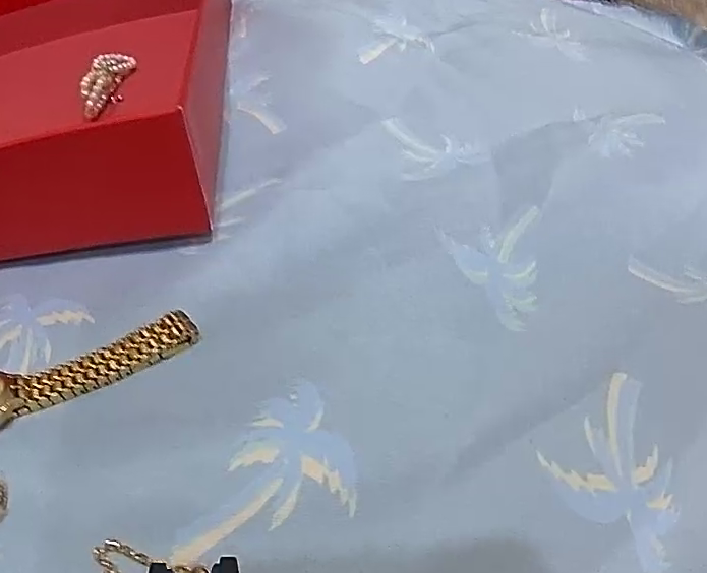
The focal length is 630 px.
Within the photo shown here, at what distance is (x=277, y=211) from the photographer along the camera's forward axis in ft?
0.76

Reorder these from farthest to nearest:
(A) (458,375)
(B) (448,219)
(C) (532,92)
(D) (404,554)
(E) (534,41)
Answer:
1. (E) (534,41)
2. (C) (532,92)
3. (B) (448,219)
4. (A) (458,375)
5. (D) (404,554)

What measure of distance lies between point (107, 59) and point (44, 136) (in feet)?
0.52

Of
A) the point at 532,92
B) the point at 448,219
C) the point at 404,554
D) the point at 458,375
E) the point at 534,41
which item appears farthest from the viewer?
the point at 534,41

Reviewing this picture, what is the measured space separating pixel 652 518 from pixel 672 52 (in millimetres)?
286

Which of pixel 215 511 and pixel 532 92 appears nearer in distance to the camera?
pixel 215 511

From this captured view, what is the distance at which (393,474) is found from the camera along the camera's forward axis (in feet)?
0.48

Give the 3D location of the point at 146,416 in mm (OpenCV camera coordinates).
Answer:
(-55, 34, 159)

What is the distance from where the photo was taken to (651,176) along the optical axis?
24.6 cm

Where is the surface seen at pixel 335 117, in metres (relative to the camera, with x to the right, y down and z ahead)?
(-0.005, -0.078, 0.282)

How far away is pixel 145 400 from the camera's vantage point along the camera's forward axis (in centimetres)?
16.3

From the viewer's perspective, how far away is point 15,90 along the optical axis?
1.050 ft

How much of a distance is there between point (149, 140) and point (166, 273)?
4.7 centimetres

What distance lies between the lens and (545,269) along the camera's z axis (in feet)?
0.68

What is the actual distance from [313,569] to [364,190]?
0.496 feet

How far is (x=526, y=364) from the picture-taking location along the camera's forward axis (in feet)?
0.58

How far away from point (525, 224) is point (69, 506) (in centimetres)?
17.6

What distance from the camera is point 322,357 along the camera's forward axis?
17.6 cm

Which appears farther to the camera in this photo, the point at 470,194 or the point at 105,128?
the point at 470,194

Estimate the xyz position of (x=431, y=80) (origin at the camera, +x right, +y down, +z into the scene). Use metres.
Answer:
(0.042, -0.101, 0.297)

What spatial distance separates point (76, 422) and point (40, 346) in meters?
0.04

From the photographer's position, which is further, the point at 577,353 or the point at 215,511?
the point at 577,353

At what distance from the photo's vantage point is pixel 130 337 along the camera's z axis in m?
0.18
